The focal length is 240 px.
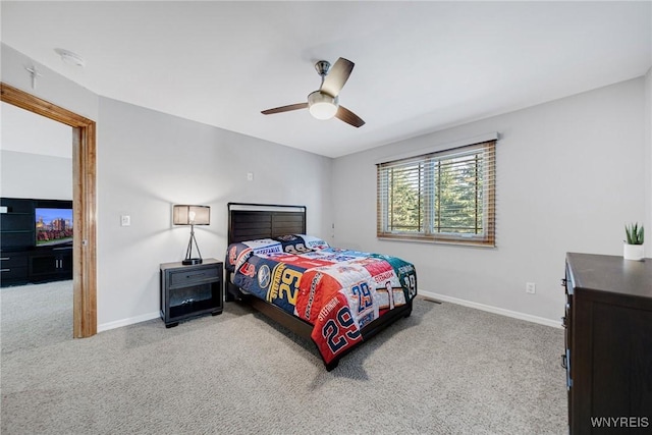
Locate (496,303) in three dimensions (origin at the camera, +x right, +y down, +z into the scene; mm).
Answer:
(2149, 1078, 3059)

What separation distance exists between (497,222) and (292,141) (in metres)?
3.21

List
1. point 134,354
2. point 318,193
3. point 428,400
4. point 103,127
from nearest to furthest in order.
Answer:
point 428,400 < point 134,354 < point 103,127 < point 318,193

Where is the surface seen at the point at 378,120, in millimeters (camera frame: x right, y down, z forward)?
(696, -1283, 3221)

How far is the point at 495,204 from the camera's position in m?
3.05

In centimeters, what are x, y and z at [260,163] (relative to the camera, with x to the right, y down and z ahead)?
(-108, -89, 399)

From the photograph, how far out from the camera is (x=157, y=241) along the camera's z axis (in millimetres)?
2992

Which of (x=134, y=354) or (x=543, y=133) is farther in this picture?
(x=543, y=133)

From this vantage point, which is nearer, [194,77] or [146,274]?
[194,77]

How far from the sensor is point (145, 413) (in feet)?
4.98

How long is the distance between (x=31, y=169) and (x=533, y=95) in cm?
815

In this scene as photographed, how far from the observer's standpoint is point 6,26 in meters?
1.65

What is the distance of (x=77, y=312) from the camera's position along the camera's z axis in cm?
245

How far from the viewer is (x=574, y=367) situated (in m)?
0.81

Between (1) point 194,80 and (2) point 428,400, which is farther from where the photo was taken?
(1) point 194,80

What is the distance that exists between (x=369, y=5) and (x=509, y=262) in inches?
121

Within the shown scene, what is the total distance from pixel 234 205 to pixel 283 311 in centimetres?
196

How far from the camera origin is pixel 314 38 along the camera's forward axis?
1.75 meters

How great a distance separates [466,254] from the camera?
10.9 ft

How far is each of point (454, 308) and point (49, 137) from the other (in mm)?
6646

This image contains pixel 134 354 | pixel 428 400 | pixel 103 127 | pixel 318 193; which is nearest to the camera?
pixel 428 400

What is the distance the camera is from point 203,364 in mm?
2010

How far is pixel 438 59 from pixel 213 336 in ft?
10.8
